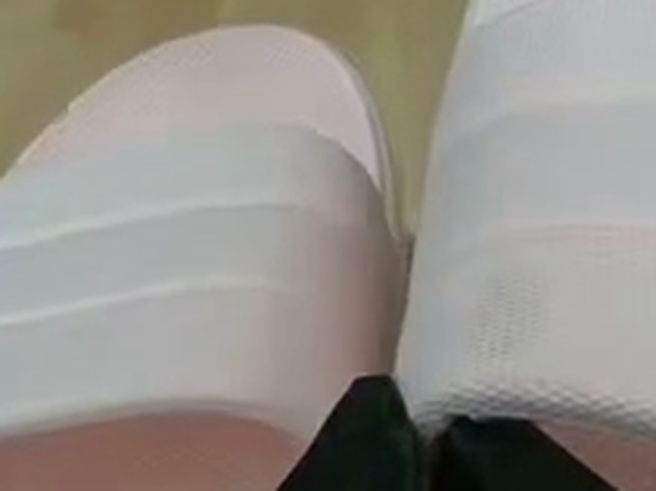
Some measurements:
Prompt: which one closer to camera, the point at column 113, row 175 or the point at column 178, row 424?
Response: the point at column 178, row 424

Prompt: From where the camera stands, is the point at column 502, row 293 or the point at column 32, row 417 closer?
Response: the point at column 502, row 293

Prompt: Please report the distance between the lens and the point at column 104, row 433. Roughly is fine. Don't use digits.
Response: thirteen centimetres

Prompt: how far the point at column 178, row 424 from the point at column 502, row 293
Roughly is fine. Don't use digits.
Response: five centimetres

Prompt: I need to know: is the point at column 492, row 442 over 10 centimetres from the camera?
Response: nope

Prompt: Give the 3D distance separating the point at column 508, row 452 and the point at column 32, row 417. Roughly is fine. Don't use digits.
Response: seven centimetres

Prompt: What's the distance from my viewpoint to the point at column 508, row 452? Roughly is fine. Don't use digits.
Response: eight centimetres

